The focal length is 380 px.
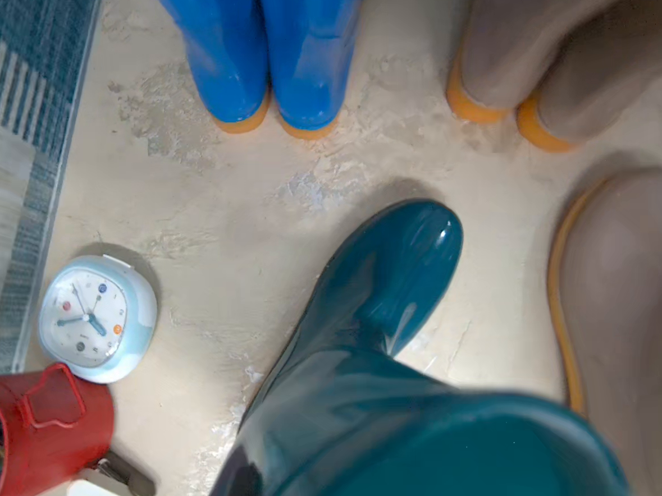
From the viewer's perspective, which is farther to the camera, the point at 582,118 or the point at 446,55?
the point at 446,55

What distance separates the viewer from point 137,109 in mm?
363

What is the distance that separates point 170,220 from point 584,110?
33.3 cm

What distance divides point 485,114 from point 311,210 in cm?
16.1

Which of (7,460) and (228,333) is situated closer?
(7,460)

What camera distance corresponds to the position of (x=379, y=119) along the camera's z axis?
364 mm

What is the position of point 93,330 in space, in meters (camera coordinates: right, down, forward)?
(-0.204, 0.066, 0.289)

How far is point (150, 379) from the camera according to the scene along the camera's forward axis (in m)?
0.316

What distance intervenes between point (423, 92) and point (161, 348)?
323 millimetres

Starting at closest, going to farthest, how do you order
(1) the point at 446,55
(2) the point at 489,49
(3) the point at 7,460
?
(3) the point at 7,460 < (2) the point at 489,49 < (1) the point at 446,55

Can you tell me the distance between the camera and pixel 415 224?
1.017 feet

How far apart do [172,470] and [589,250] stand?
15.04 inches

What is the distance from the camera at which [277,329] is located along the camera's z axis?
12.92 inches

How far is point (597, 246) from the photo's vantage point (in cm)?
33.3

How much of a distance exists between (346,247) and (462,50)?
176 millimetres

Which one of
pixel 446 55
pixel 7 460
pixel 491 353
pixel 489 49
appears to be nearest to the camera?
pixel 7 460

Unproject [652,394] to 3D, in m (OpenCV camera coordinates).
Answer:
(0.205, 0.091, 0.285)

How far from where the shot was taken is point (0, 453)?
208mm

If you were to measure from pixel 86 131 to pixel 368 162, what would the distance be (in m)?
0.284

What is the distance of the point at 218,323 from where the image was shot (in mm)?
327

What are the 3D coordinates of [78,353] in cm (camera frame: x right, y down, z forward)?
(-21.7, 8.4, 28.5)

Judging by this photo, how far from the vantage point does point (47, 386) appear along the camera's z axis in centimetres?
24.0
